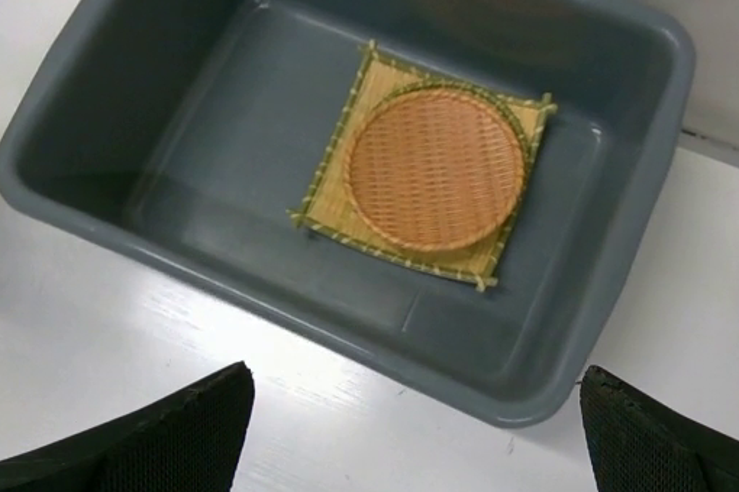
Give me the width of the round woven disc at pixel (435, 158), please.
A. 17.5 cm
B. 11.7 cm
C. 7.8 cm
D. 26.1 cm
A.
How far into the scene is the round woven disc at pixel (435, 158), counting from the camera?
A. 124.2 cm
B. 26.7 cm
C. 268.0 cm
D. 57.5 cm
D.
